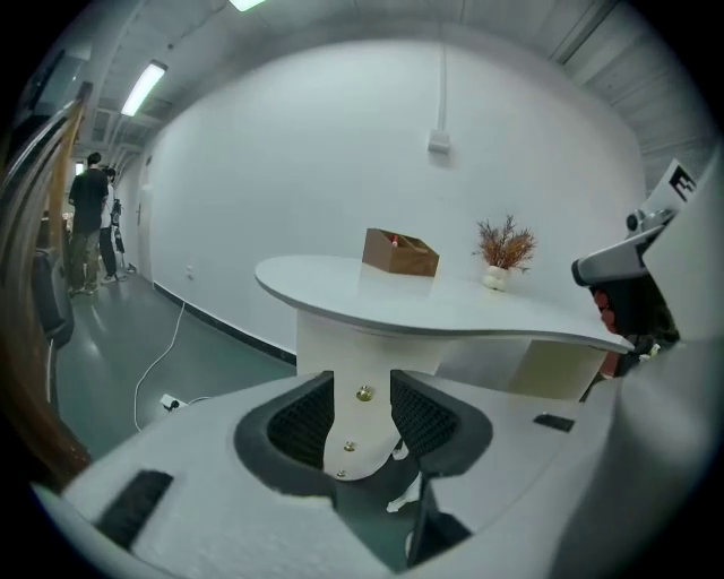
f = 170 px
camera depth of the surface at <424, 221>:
28 inches.
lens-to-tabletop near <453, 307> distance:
10 inches.
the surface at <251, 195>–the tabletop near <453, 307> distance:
46 inches.
